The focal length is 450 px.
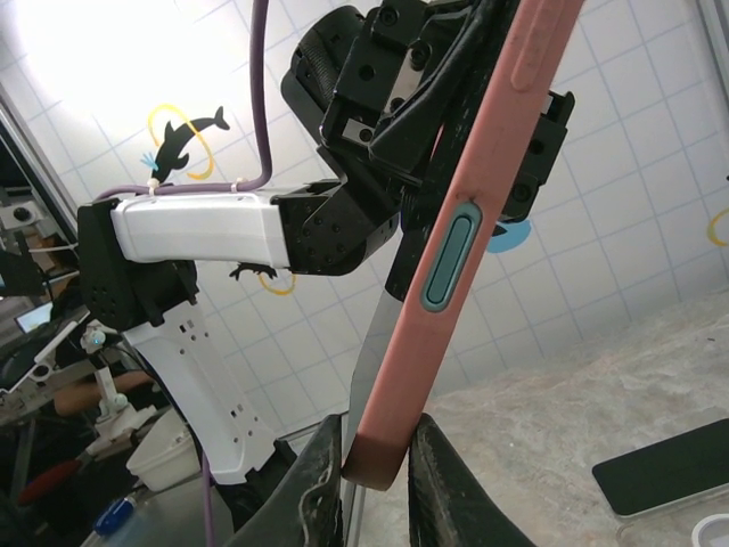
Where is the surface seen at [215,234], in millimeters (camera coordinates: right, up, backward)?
(-118, 31, -344)

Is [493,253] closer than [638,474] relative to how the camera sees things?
No

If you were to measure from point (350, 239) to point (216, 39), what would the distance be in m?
0.577

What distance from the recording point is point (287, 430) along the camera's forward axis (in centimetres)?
85.6

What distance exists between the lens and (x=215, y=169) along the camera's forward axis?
0.742 m

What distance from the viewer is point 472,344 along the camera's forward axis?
781mm

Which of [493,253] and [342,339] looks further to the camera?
[342,339]

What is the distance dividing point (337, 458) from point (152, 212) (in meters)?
0.346

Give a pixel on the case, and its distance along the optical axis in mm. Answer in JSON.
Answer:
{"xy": [439, 295], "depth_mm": 85}

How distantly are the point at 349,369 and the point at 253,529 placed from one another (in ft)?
2.520

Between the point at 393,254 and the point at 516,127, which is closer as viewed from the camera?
the point at 516,127

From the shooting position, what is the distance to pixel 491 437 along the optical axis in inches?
22.97

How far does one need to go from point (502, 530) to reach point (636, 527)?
0.435 metres

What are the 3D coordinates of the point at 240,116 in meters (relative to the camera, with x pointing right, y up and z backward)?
(-0.207, 0.254, -0.718)

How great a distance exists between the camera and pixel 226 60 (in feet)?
2.291

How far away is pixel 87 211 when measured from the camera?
37.7 centimetres

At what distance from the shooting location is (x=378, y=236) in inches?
11.82

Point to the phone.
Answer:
(383,342)

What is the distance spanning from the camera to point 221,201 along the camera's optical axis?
33.8 cm
